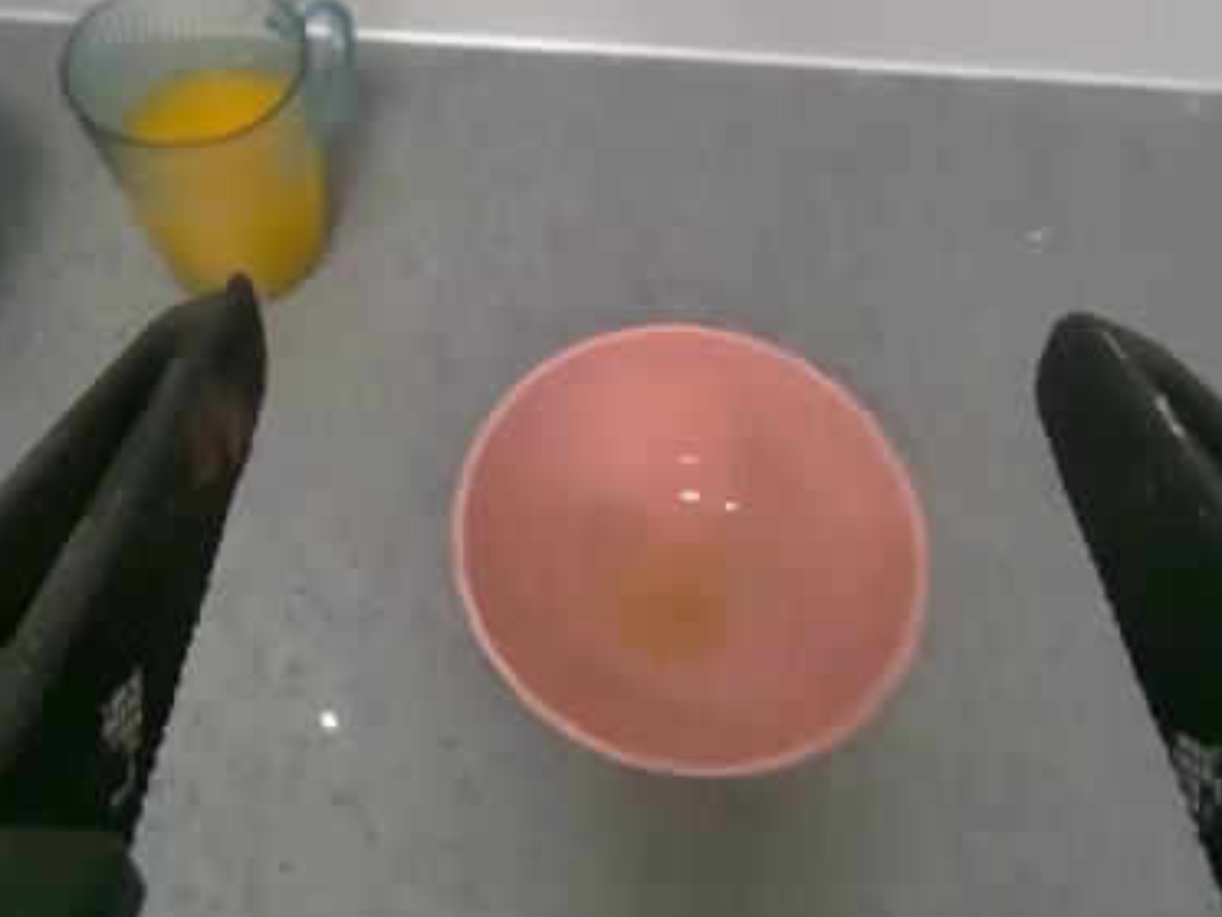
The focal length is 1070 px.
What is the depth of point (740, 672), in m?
0.36
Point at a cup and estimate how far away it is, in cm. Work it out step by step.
Pixel: (208, 60)
Edge pixels: (75, 111), (318, 149)
Span in the image = √((318 − 75)² + (149 − 111)²) = 246 px
Physical span ≈ 8.5 cm
Depth = focal length × physical span ÷ span in the image = 1070 × 8.5 ÷ 246 = 37.0 cm
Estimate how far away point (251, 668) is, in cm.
37.6
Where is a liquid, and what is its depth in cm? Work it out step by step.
Pixel: (228, 195)
Edge pixels: (126, 184), (323, 184)
Span in the image = 323 − 126 = 197 px
Physical span ≈ 7.2 cm
Depth = focal length × physical span ÷ span in the image = 1070 × 7.2 ÷ 197 = 39.1 cm
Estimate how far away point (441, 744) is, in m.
0.37
